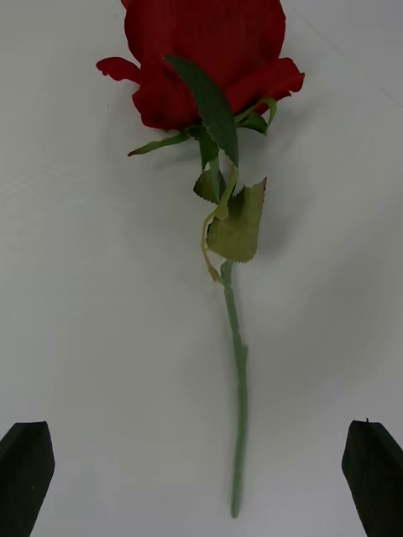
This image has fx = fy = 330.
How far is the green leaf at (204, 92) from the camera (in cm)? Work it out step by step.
Actual span: about 4.1 cm
Opposite edges: (185, 59), (238, 150)
Span in pixels = sqrt((238 - 185)^2 + (150 - 59)^2) = 105 px
Distance = focal length * actual span / span in pixels = 330 * 4.1 / 105 = 12.9 cm
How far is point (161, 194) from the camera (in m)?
0.199
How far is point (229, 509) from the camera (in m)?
0.226
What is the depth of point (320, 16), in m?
0.193
